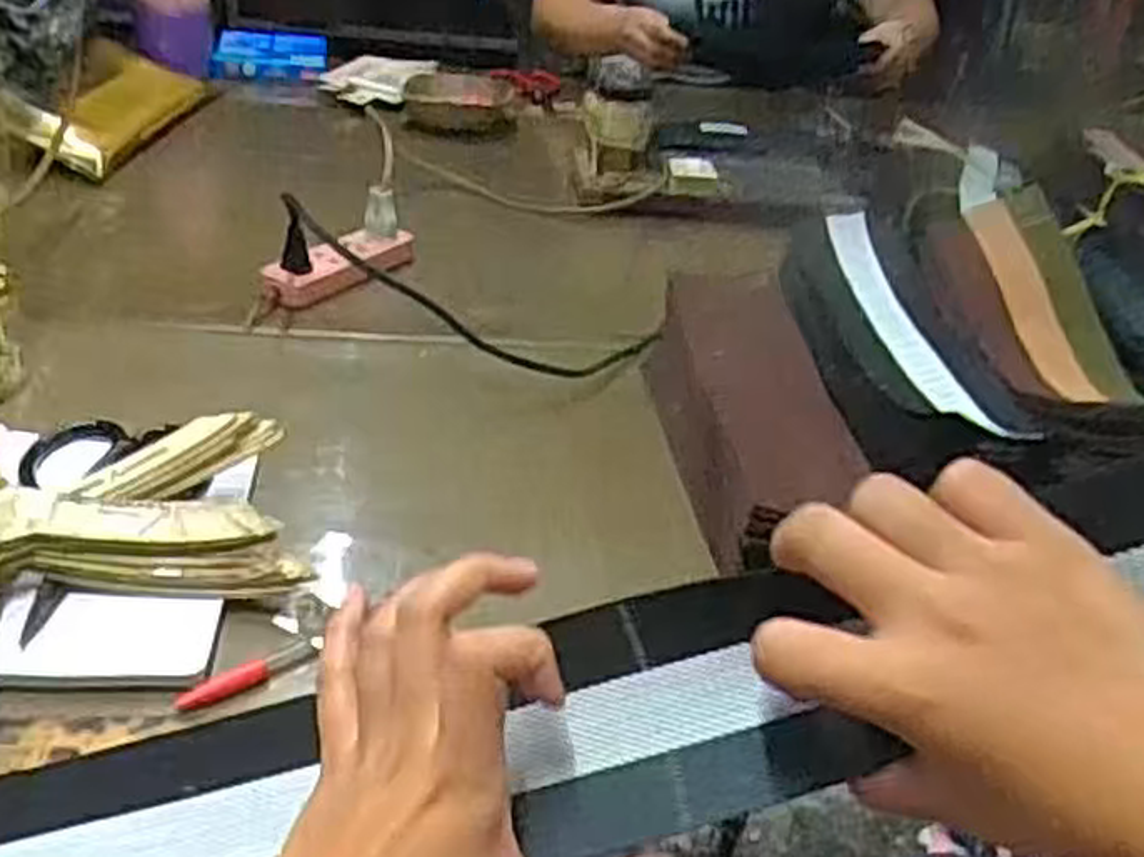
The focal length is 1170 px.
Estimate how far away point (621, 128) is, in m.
1.165
